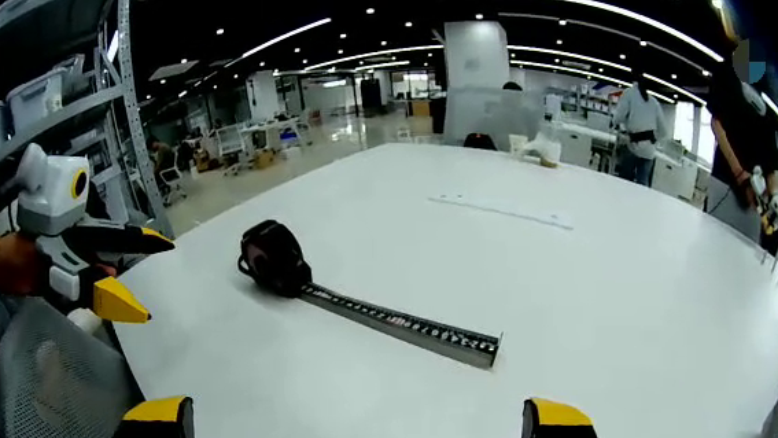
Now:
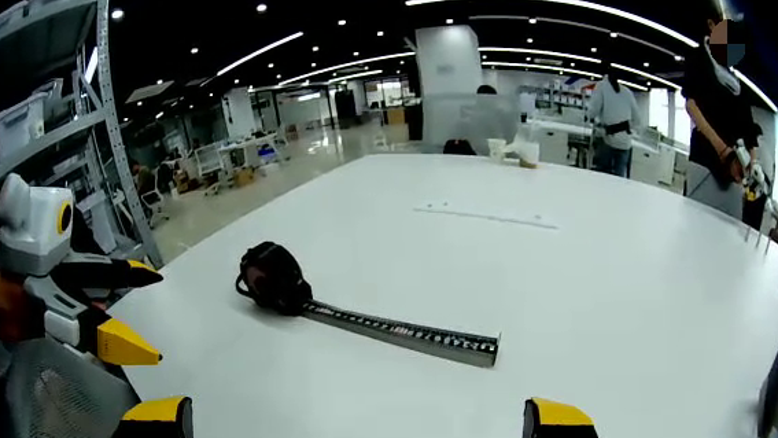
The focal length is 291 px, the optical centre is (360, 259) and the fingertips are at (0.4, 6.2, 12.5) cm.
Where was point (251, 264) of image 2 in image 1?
[252, 241]
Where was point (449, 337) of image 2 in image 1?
[447, 332]
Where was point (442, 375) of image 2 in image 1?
[440, 372]
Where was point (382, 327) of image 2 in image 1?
[378, 316]
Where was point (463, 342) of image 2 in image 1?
[461, 339]
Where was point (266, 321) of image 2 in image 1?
[263, 301]
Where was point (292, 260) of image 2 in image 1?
[293, 239]
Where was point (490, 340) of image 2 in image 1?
[490, 339]
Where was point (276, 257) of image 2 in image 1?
[276, 235]
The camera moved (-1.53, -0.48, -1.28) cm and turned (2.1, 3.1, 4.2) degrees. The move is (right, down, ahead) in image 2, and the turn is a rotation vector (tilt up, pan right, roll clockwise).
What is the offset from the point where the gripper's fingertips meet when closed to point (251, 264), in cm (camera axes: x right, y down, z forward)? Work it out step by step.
In image 1: (252, 241)
Lens distortion: small
With the camera's turn undone = (252, 241) rotated by (-2.1, -3.1, -4.2) degrees = (233, 260)
Shift in x = 233 − 251 = -18 px
Pixels from centre = 233 − 360 = -127 px
Depth = (focal length × move right − pixels from centre × move ahead) / shift = (291 × (-1.53) − (-127) × (-1.28)) / (-18) = (-445.23 − 162.56) / (-18) = -607.79 / (-18) = 33.8 cm
Right of the camera ≈ -13.3 cm
Down from the camera ≈ 0.6 cm
From the fingertips = (right, down, depth) − fingertips = (-13.3, 0.6, 33.8) − (0.4, 6.2, 12.5) = (-13.7, -5.6, 21.3) cm
Between the fingers? no
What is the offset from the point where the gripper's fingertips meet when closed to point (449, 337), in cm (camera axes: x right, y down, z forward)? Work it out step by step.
In image 1: (447, 332)
Lens distortion: small
With the camera's turn undone = (447, 332) rotated by (-2.1, -3.1, -4.2) degrees = (436, 336)
Shift in x = 436 − 449 = -13 px
Pixels from centre = 436 − 360 = 76 px
Depth = (focal length × move right − pixels from centre × move ahead) / shift = (291 × (-1.53) − 76 × (-1.28)) / (-13) = (-445.23 − (-97.28)) / (-13) = -347.95 / (-13) = 26.8 cm
Right of the camera ≈ 8.6 cm
Down from the camera ≈ 7.6 cm
From the fingertips = (right, down, depth) − fingertips = (8.6, 7.6, 26.8) − (0.4, 6.2, 12.5) = (8.2, 1.4, 14.3) cm
Between the fingers? no
